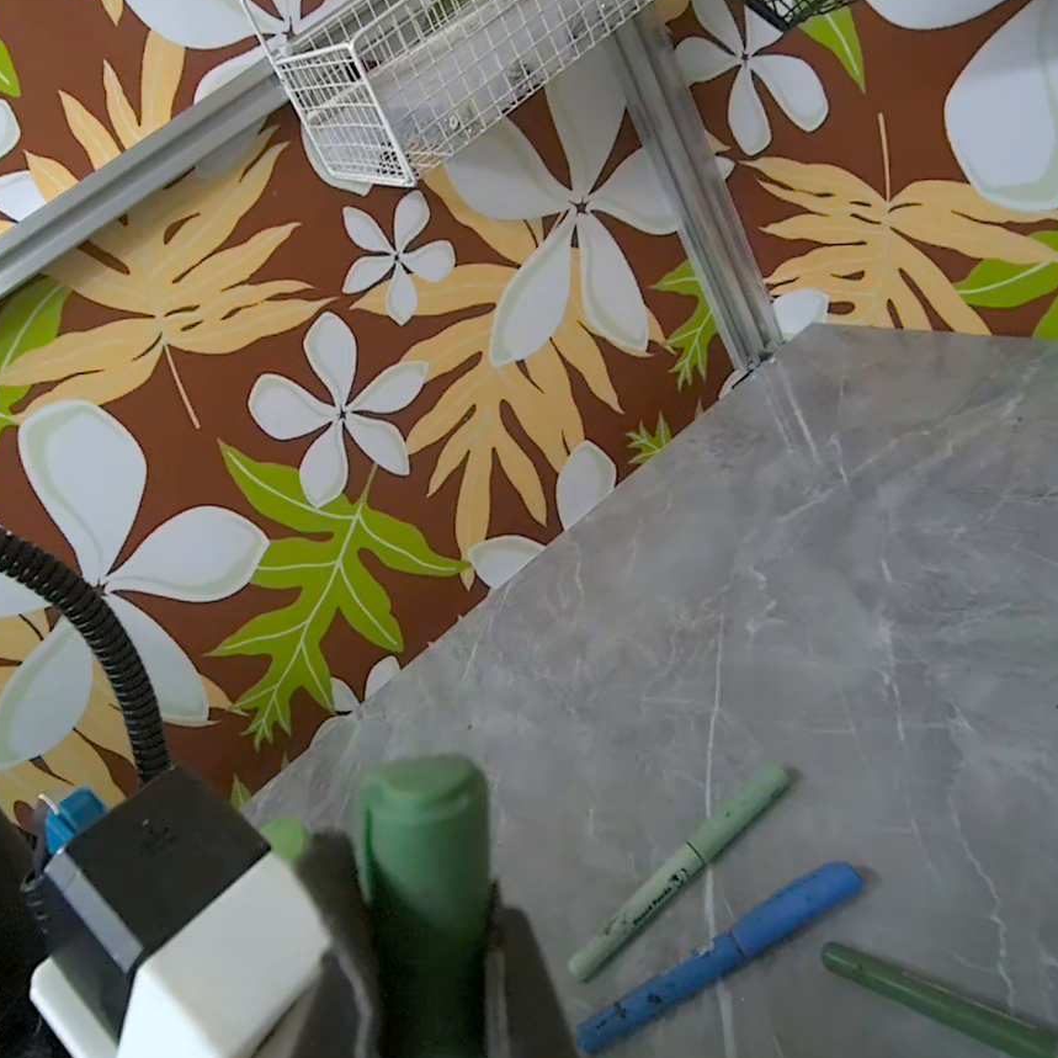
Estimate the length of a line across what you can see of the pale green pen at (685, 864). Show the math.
Actual size ≈ 13.8 cm
Edge pixels: (572, 974), (784, 769)
Apparent size = √((784 - 572)² + (974 - 769)²) = 295 px
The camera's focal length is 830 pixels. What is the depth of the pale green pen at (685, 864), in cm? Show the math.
Distance = focal length · actual size / apparent size = 830 · 13.8 / 295 = 38.8 cm
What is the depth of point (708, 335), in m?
0.806
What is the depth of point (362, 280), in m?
0.671
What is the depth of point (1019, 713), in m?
0.377
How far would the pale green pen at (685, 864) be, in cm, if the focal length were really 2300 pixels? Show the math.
Distance = focal length · actual size / apparent size = 2300 · 13.8 / 295 = 107.6 cm
